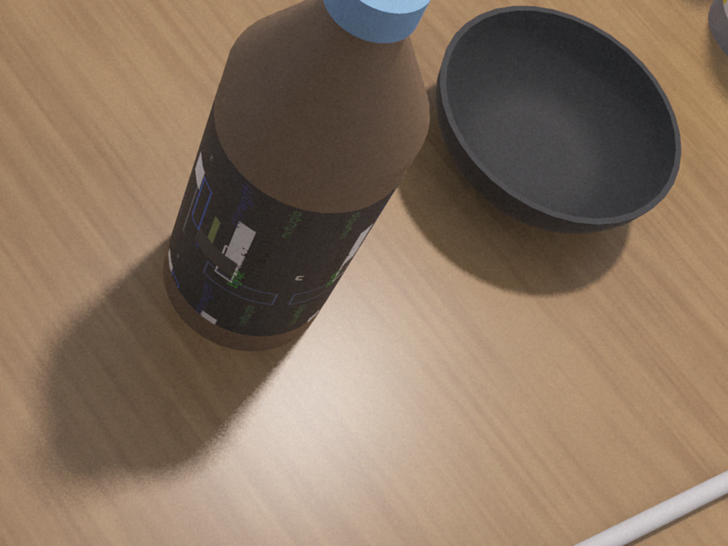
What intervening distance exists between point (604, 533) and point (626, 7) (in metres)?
0.315

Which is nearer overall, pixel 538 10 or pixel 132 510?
pixel 132 510

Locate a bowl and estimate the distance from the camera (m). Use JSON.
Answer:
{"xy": [556, 120], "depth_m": 0.558}

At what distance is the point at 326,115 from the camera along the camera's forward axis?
0.329 m

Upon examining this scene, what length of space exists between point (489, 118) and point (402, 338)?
0.135 meters

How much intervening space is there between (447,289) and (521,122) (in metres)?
0.109

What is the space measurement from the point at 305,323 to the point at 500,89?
7.11 inches

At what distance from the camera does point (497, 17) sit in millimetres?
529

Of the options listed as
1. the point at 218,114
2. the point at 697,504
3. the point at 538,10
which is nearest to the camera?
the point at 218,114

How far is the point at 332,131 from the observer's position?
0.332 meters

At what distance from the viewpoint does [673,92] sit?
0.602 meters

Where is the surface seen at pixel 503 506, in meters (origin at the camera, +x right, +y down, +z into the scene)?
(0.058, 0.096, 0.452)

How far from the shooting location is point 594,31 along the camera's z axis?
54.3 centimetres

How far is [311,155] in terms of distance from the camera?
1.102ft

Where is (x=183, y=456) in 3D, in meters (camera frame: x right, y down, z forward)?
(-0.069, 0.070, 0.421)

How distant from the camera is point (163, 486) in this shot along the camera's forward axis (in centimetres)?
41.3

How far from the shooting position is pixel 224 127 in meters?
0.351

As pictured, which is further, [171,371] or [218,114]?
[171,371]
